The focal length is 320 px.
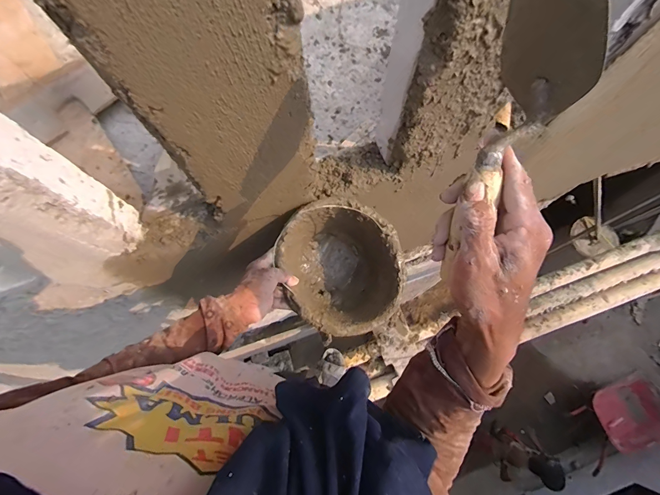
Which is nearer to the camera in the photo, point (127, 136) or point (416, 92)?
point (416, 92)

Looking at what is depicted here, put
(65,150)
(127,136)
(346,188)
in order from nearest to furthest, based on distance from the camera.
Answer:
(346,188) < (65,150) < (127,136)

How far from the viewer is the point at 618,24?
18.94 inches

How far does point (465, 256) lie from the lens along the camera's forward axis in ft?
0.830

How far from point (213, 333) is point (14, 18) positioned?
1.381 meters

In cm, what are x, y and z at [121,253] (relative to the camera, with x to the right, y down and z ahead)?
(-37.8, 1.1, 57.9)

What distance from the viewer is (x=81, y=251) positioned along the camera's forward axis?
20.53 inches

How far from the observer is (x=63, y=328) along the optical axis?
89.6 centimetres

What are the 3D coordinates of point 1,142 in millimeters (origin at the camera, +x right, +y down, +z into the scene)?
(-368, -117, 358)

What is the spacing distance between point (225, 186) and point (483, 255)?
385 mm

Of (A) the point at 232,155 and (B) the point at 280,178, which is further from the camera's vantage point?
(B) the point at 280,178

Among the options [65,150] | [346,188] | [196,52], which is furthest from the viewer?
[65,150]

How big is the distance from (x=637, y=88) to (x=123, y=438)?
99.0 centimetres

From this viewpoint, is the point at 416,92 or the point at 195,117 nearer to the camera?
the point at 195,117

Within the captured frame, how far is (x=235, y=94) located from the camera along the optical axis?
0.344 meters

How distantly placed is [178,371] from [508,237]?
35.5cm

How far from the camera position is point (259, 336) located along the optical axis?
205.0cm

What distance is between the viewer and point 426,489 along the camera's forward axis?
0.241 meters

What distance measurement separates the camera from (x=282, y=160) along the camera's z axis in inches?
19.04

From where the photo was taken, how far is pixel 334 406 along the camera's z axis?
25.8 centimetres

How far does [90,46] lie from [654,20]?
725 millimetres

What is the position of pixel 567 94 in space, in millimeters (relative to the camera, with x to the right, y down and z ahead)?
(167, -108, 225)

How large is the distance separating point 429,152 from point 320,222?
25.8 cm
